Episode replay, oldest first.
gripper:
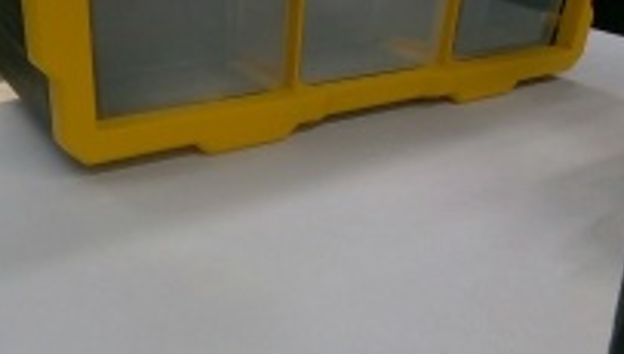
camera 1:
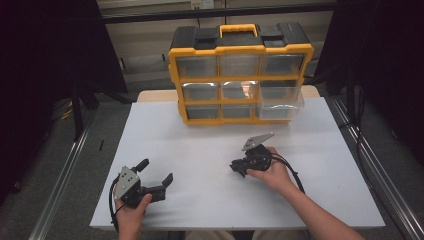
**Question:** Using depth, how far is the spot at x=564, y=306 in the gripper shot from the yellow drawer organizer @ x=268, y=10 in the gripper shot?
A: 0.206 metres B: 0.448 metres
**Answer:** A

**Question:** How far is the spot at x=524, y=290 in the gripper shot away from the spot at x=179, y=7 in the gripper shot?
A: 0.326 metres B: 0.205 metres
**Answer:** B

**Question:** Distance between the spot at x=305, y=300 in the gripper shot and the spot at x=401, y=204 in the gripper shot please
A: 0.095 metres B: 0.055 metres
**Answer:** A

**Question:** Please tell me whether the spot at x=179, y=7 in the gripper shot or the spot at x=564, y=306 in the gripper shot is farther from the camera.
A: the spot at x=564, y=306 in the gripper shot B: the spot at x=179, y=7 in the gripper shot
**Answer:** B

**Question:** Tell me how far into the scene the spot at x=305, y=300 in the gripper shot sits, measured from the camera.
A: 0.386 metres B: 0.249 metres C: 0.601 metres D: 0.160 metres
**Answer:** B

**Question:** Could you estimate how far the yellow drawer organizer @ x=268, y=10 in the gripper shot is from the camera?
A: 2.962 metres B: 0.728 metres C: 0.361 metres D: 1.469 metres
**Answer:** C

